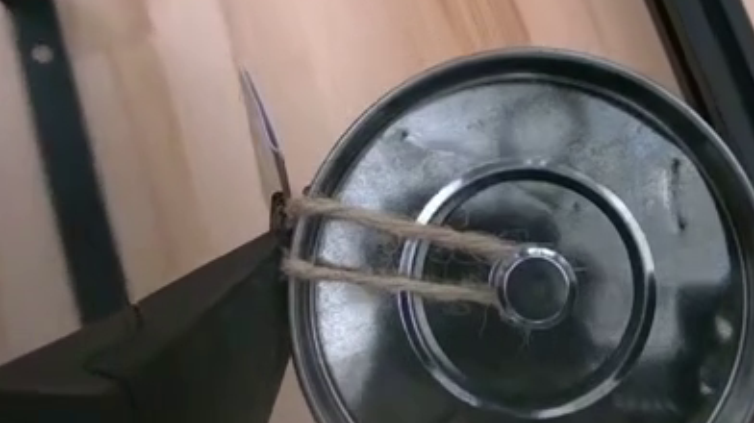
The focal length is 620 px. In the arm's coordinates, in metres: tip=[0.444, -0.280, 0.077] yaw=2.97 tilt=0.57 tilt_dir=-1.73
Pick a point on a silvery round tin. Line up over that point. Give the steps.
Silvery round tin: pixel (527, 268)
Where the gripper would land: (521, 251)
Error right in the image ~ 0.001 m
Error up in the image ~ -0.003 m
Image right, in the arm's axes = (cos(yaw), sin(yaw)) = (cos(2.97), sin(2.97)) = (-0.985, 0.171)
Image up, in the arm's axes = (-sin(yaw), cos(yaw)) = (-0.171, -0.985)
Move = error right * image right + error up * image up = 0.001 * (-0.985, 0.171) + (-0.003) * (-0.171, -0.985) = (0.000, 0.003) m
Goal = tip + move = (0.444, -0.280) + (0.000, 0.003) = (0.444, -0.277) m
Length of the move = sqrt(0.000**2 + 0.003**2) = 0.003 m
Lined up before moving (within 0.02 m)? 0.003 < 0.02, so yes
